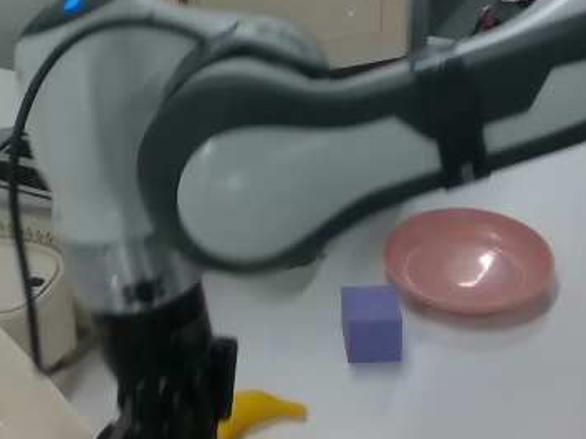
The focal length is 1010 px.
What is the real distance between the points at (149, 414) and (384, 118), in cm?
27.6
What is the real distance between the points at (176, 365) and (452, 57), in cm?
26.6
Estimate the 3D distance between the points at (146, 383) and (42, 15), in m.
0.239
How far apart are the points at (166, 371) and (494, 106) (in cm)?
26.9
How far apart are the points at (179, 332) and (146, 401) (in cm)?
5.4
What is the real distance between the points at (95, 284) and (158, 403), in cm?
10.2
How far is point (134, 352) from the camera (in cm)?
61.8
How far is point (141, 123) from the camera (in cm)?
55.8
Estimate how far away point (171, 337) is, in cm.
61.6
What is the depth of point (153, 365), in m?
0.621
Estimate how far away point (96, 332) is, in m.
0.635
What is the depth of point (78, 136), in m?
0.552
